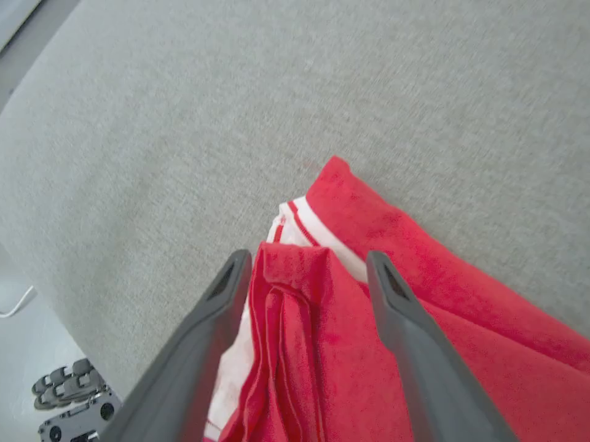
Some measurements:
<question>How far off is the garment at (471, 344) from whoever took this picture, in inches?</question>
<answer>About 4.8 in from the camera.</answer>
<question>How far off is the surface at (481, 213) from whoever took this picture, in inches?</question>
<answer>About 5.8 in from the camera.</answer>
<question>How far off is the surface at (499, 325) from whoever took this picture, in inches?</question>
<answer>About 4.9 in from the camera.</answer>
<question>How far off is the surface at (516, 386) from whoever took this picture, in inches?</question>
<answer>About 4.4 in from the camera.</answer>
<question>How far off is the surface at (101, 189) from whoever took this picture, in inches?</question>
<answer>About 9.5 in from the camera.</answer>
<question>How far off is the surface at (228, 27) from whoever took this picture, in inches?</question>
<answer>About 9.4 in from the camera.</answer>
